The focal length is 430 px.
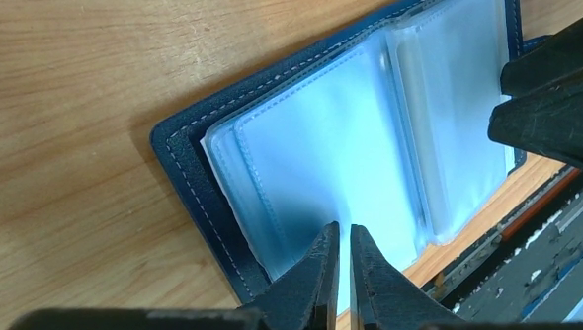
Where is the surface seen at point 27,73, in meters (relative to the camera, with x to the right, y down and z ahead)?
(-0.056, -0.020, 0.101)

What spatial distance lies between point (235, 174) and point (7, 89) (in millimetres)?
54

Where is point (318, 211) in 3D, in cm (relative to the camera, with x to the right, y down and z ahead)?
(0.9, 1.6, 14.3)

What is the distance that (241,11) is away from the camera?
0.120 meters

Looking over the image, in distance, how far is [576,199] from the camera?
0.270 meters

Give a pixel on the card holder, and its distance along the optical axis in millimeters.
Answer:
[316,140], 135 millimeters

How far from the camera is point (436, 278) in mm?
217

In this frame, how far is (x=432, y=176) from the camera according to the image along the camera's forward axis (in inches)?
6.48

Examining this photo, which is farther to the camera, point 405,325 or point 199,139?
point 199,139

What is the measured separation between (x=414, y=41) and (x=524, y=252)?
7.05 inches

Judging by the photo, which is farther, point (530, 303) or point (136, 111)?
point (530, 303)

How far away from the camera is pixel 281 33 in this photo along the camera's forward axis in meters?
0.128

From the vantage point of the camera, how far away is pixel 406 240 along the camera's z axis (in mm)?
172

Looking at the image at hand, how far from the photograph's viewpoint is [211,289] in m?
0.140

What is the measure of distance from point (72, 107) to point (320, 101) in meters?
0.065

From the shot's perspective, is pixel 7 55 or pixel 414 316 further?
pixel 7 55

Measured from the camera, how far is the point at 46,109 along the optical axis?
10.4 cm

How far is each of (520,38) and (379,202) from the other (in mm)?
98
